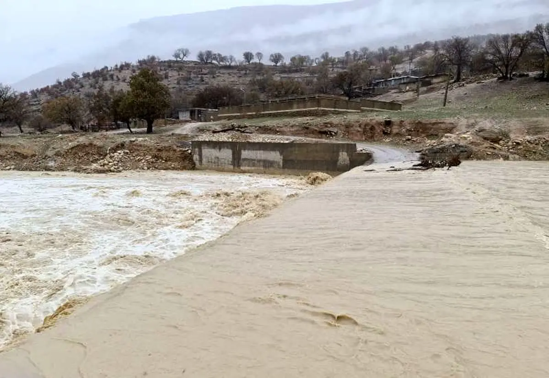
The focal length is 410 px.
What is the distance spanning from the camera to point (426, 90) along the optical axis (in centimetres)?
6338

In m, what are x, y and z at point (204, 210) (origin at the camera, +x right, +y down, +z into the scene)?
(-2.07, 0.65, 12.18)

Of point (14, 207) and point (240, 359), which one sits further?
point (14, 207)

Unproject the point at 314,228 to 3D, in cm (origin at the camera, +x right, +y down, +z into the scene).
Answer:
(73, 72, 757)

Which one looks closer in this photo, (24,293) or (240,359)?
(240,359)

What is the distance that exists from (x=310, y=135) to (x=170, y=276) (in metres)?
24.2

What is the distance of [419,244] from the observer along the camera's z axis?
5.95m

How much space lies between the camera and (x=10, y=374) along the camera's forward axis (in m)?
3.29

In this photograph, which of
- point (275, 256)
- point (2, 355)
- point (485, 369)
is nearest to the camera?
point (485, 369)

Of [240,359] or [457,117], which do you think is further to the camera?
[457,117]

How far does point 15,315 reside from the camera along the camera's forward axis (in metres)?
5.12

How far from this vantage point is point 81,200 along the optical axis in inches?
529

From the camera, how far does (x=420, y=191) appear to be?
10680mm

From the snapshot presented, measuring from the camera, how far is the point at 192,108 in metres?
66.8

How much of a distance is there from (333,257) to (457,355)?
106 inches

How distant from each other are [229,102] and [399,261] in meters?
70.4

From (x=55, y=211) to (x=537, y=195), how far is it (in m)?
12.2

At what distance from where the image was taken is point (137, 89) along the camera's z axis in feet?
118

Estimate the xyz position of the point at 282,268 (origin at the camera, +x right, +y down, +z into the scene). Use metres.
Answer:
(0.10, 1.04, 5.40)

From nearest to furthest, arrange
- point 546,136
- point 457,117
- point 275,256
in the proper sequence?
point 275,256
point 546,136
point 457,117

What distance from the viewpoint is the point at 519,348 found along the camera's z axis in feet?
10.3

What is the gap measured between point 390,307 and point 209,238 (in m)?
5.50

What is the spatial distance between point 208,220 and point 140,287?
225 inches
